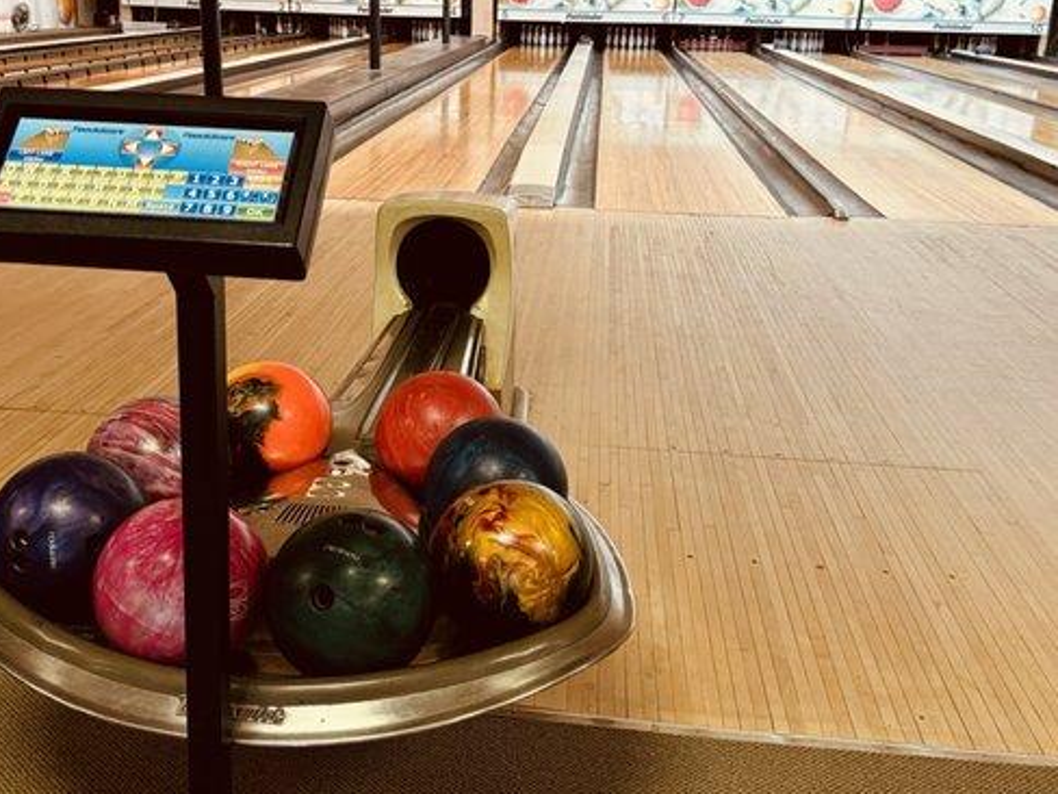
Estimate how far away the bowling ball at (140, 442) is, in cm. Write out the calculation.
Opposite edges: (151, 396), (151, 499)
True size ≈ 12.1 cm
Size in the image = 499 - 396 = 103 px
Focal length ≈ 1130 px
Distance = focal length · true size / size in the image = 1130 · 12.1 / 103 = 132.7 cm
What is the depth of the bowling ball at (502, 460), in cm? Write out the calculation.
Opposite edges: (418, 497), (562, 457)
True size ≈ 17.3 cm
Size in the image = √((562 - 418)² + (497 - 457)²) = 149 px
Distance = focal length · true size / size in the image = 1130 · 17.3 / 149 = 131.2 cm
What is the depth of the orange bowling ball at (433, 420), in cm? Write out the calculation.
Opposite edges: (379, 467), (477, 381)
True size ≈ 17.5 cm
Size in the image = √((477 - 379)² + (467 - 381)²) = 130 px
Distance = focal length · true size / size in the image = 1130 · 17.5 / 130 = 152.1 cm
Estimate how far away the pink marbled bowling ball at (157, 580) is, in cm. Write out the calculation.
Opposite edges: (93, 578), (262, 578)
True size ≈ 15.4 cm
Size in the image = 262 - 93 = 169 px
Distance = focal length · true size / size in the image = 1130 · 15.4 / 169 = 103.0 cm
